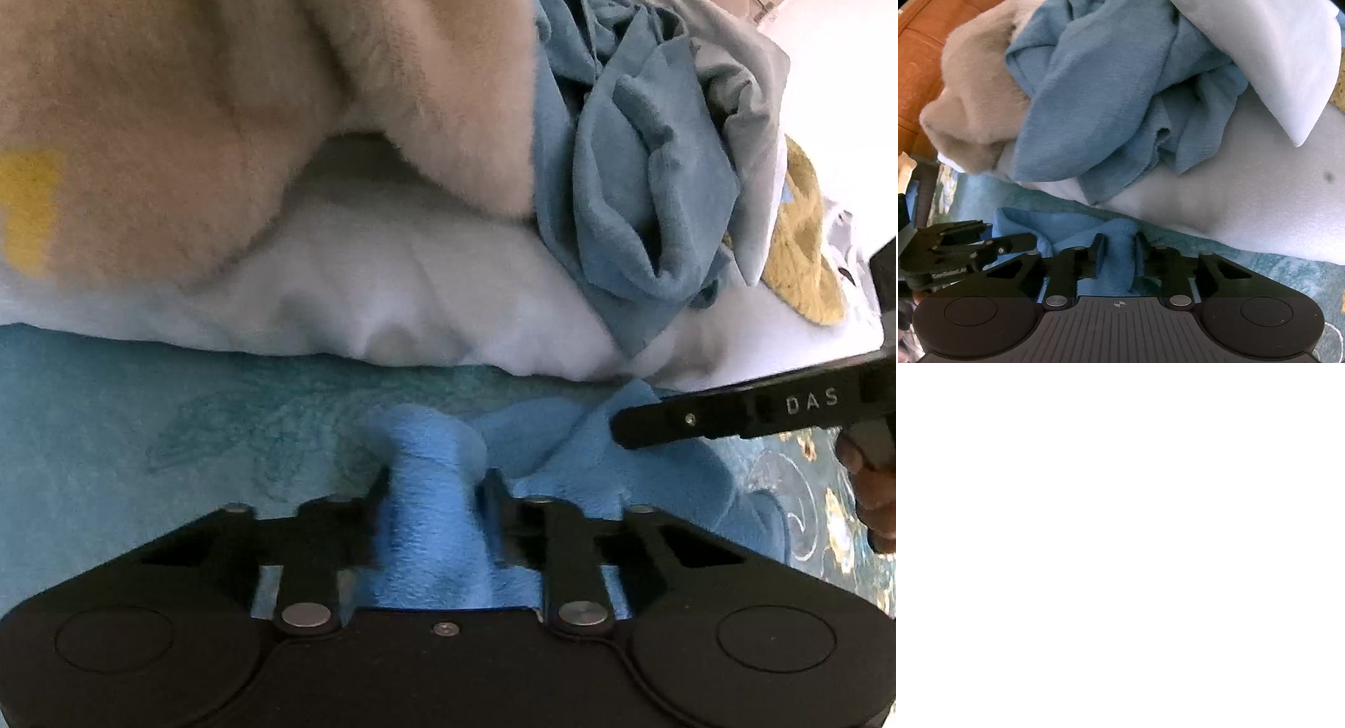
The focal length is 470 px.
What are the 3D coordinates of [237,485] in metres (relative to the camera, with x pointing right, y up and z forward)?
(-0.072, -0.042, 0.150)

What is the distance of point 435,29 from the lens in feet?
0.350

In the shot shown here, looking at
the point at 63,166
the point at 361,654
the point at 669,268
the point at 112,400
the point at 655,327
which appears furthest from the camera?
the point at 655,327

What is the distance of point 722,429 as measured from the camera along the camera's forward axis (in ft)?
0.540

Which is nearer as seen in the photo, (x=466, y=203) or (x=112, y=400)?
(x=112, y=400)

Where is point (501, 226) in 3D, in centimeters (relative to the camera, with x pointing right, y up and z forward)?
(2.2, 5.6, 18.8)

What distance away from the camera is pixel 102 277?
0.114m

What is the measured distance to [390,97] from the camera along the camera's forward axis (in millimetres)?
114

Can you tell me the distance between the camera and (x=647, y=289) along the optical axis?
18.3 cm

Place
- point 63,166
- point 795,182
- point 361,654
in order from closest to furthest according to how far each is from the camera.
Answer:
point 361,654
point 63,166
point 795,182

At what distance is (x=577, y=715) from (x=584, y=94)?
0.219 meters

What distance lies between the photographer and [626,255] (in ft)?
0.565

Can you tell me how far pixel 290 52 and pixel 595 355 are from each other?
0.176 meters

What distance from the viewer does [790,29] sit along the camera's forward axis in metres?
1.639

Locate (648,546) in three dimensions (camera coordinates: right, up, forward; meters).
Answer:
(0.037, -0.033, 0.077)

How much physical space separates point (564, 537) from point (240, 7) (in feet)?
0.448

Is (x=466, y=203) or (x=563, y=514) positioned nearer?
(x=563, y=514)

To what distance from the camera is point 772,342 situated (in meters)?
0.294

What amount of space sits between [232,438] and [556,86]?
18.7cm

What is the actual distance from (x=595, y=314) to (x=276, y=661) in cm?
18.8

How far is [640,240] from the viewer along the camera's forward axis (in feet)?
0.563

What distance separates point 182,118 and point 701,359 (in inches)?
10.61

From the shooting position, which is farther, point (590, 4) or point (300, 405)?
point (590, 4)
